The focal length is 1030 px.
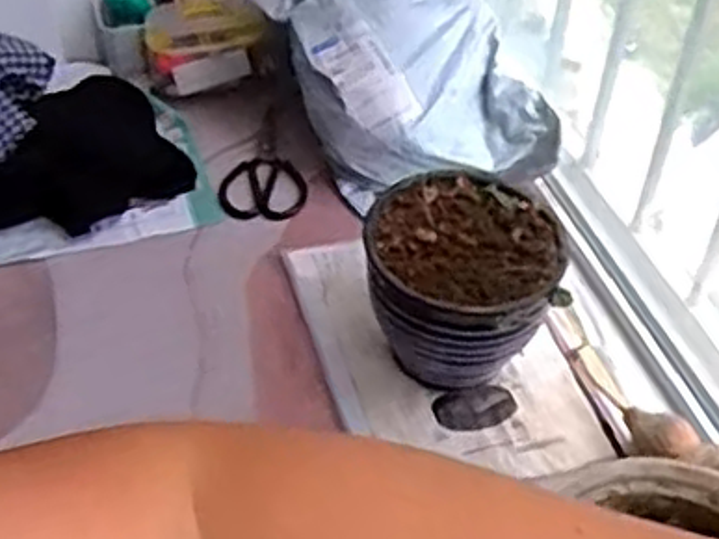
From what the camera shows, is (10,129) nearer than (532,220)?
No

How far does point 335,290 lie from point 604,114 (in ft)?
1.274

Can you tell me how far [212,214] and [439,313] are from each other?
373 mm

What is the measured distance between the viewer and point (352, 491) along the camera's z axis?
30.0cm

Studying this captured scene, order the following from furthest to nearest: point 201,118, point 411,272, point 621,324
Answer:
1. point 201,118
2. point 621,324
3. point 411,272

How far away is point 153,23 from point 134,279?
0.323 metres

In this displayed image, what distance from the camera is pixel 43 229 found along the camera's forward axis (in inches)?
44.09

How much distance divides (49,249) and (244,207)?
219mm

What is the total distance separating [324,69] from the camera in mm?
1139

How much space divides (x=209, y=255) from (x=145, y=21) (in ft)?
1.053

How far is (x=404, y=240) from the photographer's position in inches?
36.96

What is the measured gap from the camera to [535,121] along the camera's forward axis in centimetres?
116.6

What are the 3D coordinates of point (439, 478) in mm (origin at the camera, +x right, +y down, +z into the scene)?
(23, 60, 306)

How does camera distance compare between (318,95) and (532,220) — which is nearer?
(532,220)

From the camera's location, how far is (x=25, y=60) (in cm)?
119.0

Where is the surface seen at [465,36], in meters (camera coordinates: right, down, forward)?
(0.126, -0.277, 1.207)

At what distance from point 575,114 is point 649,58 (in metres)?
0.120

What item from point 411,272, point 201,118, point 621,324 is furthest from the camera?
point 201,118

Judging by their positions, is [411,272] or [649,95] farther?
[649,95]

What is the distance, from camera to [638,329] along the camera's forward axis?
1.153 metres

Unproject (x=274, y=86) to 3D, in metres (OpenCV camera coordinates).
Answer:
(-0.106, -0.227, 1.267)

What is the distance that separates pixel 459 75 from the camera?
1176 millimetres

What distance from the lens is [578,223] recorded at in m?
1.181
